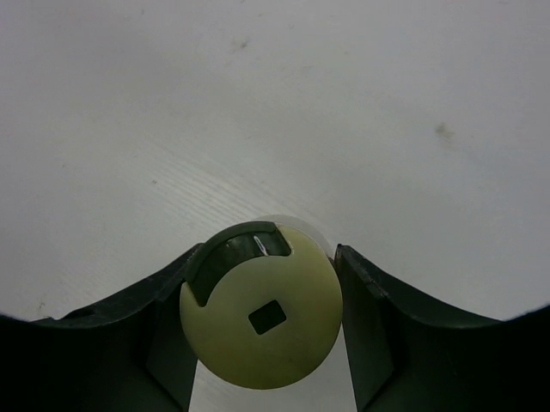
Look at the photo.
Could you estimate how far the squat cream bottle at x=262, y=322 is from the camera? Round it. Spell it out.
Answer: Nine centimetres.
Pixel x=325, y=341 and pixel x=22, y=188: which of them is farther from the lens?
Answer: Pixel x=22, y=188.
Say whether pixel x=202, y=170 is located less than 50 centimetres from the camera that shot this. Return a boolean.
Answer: True
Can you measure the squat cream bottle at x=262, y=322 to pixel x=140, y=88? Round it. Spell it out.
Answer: Twenty-five centimetres.
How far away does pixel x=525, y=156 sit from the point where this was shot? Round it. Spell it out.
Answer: Twenty-nine centimetres.
